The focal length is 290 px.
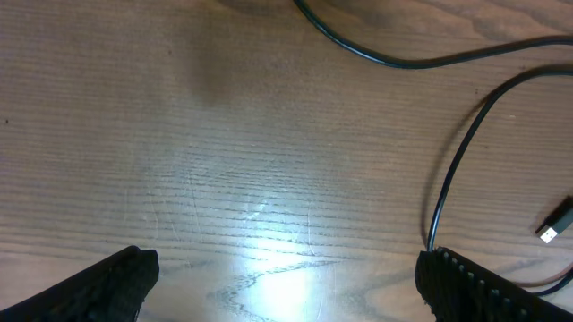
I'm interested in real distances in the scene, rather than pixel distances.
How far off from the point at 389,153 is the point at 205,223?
14.9cm

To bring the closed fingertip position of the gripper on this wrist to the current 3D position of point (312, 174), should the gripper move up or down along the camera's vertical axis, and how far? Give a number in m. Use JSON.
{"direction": "up", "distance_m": 0.024}

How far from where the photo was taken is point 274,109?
0.666ft

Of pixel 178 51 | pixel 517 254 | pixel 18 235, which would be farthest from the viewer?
pixel 517 254

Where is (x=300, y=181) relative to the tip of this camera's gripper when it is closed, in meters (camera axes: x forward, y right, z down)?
(0.124, 0.010, -0.019)

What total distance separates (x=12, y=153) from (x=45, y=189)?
3.0 cm

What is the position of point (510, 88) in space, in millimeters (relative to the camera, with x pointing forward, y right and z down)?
(218, 168, -56)

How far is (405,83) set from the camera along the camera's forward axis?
0.208 metres

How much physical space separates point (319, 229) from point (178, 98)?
143 millimetres

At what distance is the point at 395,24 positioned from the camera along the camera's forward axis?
19.7 centimetres

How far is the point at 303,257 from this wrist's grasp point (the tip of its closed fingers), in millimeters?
150

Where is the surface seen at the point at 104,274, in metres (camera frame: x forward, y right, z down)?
(0.075, -0.048, 0.029)

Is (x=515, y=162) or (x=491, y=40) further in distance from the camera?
(x=515, y=162)

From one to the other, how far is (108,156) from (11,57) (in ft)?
0.260

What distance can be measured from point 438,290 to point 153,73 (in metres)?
0.193

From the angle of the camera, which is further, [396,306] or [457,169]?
[396,306]

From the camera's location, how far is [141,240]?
218 mm

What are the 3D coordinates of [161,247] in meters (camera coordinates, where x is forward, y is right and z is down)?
(0.221, -0.098, 0.066)

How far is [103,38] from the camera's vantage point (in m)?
0.179

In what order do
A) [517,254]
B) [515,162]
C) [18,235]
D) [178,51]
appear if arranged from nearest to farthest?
[178,51], [18,235], [515,162], [517,254]

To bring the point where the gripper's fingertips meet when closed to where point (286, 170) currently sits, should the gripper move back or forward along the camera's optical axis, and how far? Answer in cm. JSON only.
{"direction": "forward", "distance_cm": 12.1}

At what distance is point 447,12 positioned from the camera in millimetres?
198

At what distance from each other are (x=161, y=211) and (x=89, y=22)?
5.15 inches

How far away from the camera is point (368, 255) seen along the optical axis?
0.800 feet

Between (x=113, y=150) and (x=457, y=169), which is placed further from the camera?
(x=457, y=169)

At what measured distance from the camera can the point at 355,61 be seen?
0.200 metres

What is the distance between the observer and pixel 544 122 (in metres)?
0.229
